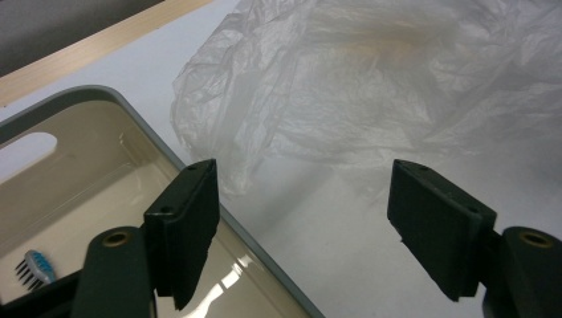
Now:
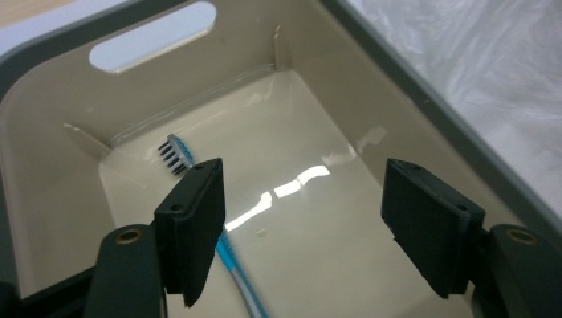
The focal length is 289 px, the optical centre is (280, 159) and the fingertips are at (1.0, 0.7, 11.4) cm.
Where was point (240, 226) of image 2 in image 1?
out of view
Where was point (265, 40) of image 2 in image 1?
[116, 146]
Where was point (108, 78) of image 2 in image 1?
out of view
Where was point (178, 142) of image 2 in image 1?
[35, 257]
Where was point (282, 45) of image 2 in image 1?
[133, 147]
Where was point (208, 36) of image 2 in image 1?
[56, 154]
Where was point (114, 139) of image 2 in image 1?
out of view
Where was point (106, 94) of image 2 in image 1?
out of view
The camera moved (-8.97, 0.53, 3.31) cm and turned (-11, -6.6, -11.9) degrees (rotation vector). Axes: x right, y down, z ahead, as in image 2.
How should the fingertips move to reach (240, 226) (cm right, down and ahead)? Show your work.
In image 1: out of view, so can't triangulate
Depth by eye ~ 19.4 cm
Right of the camera = (x - centre x) * depth / focal length = (240 - 280) * 19.4 / 289 = -2.7 cm
Down from the camera = (y - centre y) * depth / focal length = (226 - 159) * 19.4 / 289 = 4.5 cm
From the fingertips = (right, down, depth) - fingertips = (-2.7, 4.5, 19.4) - (1.0, 0.7, 11.4) = (-3.7, 3.8, 8.0) cm
Is that point where the fingertips would close? no
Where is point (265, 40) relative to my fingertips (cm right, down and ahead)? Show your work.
In image 1: (116, 146)
Lens distortion: small
With the camera's turn undone = (116, 146) rotated by (11, 6.6, 11.9) degrees = (164, 62)
Shift in x = 164 - 265 = -101 px
Pixels from centre = 164 - 280 = -116 px
Depth = (focal length * move right - pixels from centre * move ahead) / shift = (289 * (-8.97) - (-116) * 3.31) / (-101) = (-2592.33 - (-383.96)) / (-101) = -2208.37 / (-101) = 21.9 cm
Right of the camera = (x - centre x) * depth / focal length = (265 - 280) * 21.9 / 289 = -1.1 cm
Down from the camera = (y - centre y) * depth / focal length = (40 - 159) * 21.9 / 289 = -9.0 cm
From the fingertips = (right, down, depth) - fingertips = (-1.1, -9.0, 21.9) - (1.0, 0.7, 11.4) = (-2.1, -9.7, 10.5) cm
Is that point where the fingertips would close? no
